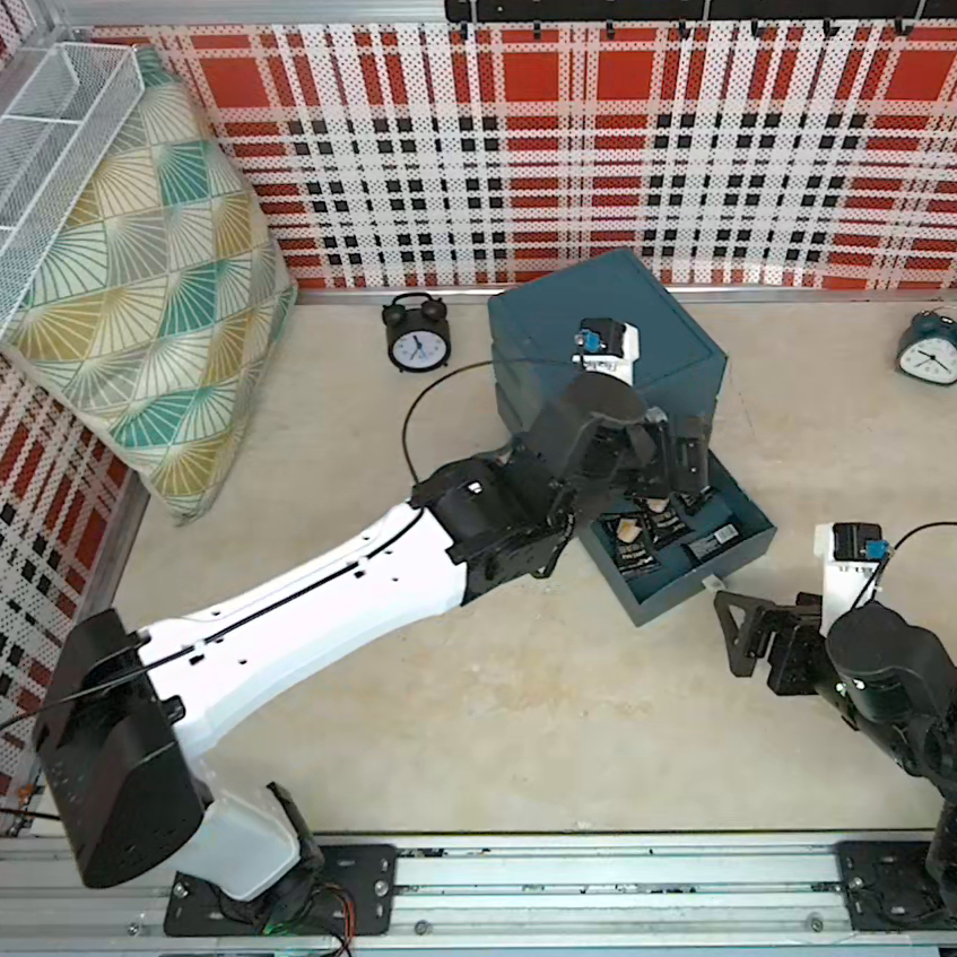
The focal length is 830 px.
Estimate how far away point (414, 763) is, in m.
0.829
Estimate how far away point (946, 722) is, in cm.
55.2
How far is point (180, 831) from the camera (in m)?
0.454
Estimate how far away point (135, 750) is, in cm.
39.8
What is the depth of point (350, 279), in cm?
129.1
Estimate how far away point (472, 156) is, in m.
1.114
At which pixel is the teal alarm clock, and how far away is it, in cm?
(936, 346), 109.2 cm
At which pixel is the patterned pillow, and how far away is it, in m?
(153, 313), 0.869 m
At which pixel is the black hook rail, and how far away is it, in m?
(831, 8), 0.903 m
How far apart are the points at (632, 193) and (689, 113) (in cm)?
14.7
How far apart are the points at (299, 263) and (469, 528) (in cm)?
85.5
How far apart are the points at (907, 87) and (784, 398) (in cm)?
41.8
